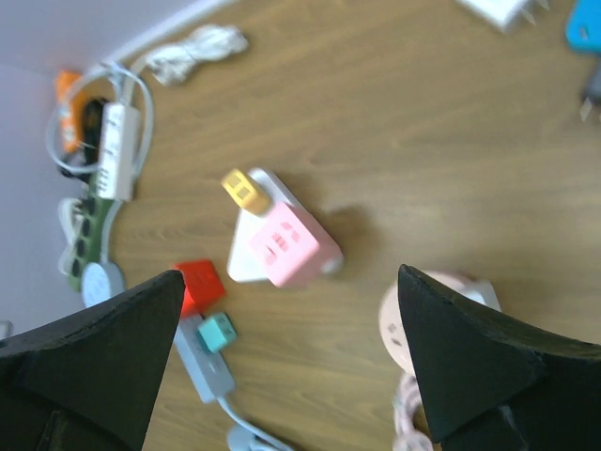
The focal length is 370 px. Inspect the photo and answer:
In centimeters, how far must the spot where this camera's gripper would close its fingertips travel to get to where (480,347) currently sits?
8.2

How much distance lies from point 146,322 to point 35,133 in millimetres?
803

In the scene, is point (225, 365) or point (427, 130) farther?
point (225, 365)

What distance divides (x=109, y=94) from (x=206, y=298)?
1.474 feet

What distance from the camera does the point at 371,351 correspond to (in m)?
0.391

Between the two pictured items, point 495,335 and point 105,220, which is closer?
point 495,335

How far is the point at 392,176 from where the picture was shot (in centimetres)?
37.5

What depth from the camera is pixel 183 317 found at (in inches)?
19.53

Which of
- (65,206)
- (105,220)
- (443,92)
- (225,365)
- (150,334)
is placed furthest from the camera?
(65,206)

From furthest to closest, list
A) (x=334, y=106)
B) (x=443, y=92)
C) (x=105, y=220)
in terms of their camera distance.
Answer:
(x=105, y=220), (x=334, y=106), (x=443, y=92)

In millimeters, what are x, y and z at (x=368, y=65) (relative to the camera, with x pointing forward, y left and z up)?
(387, -70, 171)

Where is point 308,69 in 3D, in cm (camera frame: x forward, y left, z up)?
(43.1, -0.7, 18.4)

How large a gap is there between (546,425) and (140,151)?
662mm

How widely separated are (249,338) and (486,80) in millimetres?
398

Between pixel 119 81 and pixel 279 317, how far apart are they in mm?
495

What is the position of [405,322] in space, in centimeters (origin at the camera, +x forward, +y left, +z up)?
(13.9, -3.9, -3.5)

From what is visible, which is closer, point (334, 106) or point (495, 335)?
point (495, 335)

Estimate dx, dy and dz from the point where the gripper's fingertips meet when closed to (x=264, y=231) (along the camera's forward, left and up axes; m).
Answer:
(0.204, 0.031, 0.016)

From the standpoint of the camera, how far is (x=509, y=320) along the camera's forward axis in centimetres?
9.0

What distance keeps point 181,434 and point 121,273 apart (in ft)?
0.954

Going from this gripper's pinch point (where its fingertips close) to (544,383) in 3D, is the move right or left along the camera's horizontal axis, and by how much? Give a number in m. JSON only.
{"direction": "right", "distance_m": 0.044}

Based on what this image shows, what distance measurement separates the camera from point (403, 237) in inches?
14.57

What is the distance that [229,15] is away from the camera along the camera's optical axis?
502mm

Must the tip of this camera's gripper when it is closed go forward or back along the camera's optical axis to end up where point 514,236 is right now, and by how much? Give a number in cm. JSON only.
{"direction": "forward", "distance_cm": 16.5}

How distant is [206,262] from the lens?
0.517 m

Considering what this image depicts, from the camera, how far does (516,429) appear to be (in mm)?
68

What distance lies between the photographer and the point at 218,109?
51.8 centimetres
